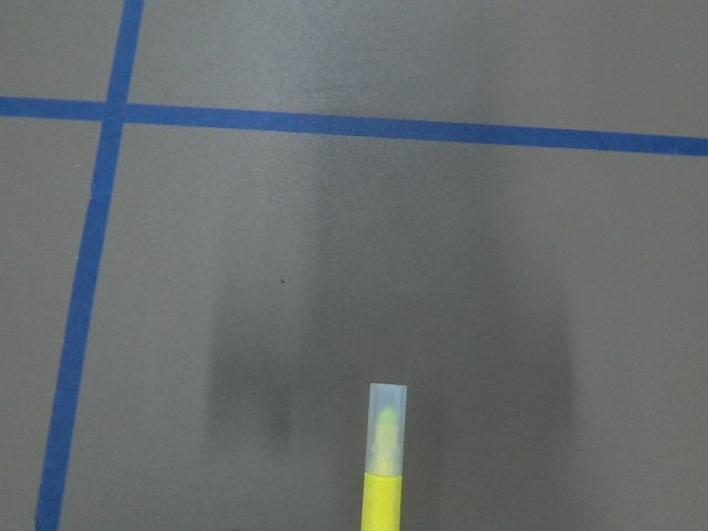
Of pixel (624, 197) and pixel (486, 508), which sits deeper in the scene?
Pixel (624, 197)
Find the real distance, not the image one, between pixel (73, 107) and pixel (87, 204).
5.0 centimetres
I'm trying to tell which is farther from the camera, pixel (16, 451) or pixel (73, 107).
Pixel (73, 107)
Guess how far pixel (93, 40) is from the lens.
25.0 centimetres
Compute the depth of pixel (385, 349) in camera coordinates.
22.8 centimetres
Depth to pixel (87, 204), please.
23.3 centimetres
